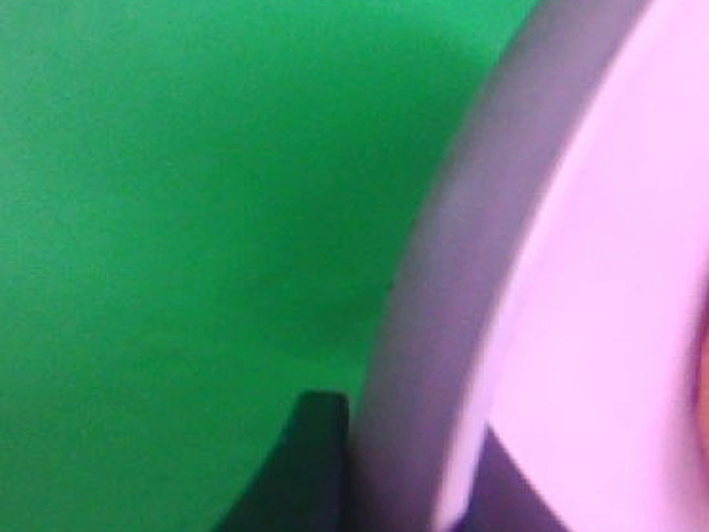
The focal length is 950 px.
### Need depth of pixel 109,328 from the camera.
Estimated at 24.9 centimeters.

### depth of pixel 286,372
It's 28.8 centimeters away.

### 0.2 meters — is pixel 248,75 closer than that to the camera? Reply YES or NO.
NO

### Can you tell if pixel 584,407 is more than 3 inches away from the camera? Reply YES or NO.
YES

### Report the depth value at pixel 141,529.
About 27.2 centimeters from the camera.

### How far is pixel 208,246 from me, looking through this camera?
The depth is 26.1 centimeters.

